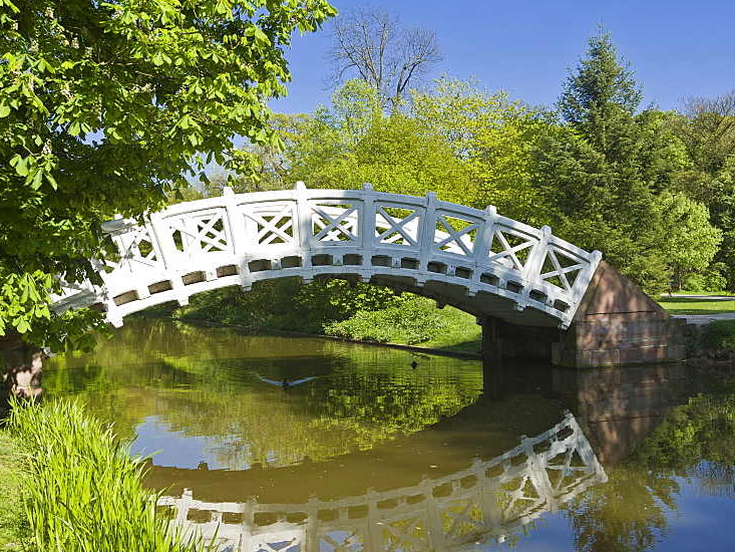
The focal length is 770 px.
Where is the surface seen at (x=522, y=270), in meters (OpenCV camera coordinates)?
(3.17, -0.11, 15.68)

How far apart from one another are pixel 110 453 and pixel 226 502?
176cm

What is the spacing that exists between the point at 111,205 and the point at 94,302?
17.3ft

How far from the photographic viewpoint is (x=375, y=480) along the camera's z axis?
9.03 metres

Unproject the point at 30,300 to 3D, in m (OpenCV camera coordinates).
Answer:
(-3.26, 0.24, 7.50)

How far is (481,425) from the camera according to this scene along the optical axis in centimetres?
1215

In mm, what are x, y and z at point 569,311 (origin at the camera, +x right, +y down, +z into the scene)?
(4327, 762, 16489)

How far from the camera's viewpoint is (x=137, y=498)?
5.70 m

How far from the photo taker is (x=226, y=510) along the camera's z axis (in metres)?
8.14

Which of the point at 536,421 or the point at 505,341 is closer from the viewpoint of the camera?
the point at 536,421

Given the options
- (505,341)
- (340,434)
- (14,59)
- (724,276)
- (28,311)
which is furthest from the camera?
(724,276)

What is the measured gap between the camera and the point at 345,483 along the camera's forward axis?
8.95m

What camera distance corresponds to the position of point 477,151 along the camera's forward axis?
112ft

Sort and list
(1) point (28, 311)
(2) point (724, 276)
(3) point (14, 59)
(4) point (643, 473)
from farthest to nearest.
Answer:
(2) point (724, 276)
(4) point (643, 473)
(1) point (28, 311)
(3) point (14, 59)

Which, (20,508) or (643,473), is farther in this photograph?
(643,473)

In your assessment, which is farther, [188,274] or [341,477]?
[188,274]

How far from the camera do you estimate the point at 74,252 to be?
7.78m

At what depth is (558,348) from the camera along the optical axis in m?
17.8

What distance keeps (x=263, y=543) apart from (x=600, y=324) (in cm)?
1187

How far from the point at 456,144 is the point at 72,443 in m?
28.9

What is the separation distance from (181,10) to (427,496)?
5.74 metres

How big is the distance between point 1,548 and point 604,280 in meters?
14.0

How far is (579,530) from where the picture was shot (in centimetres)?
715
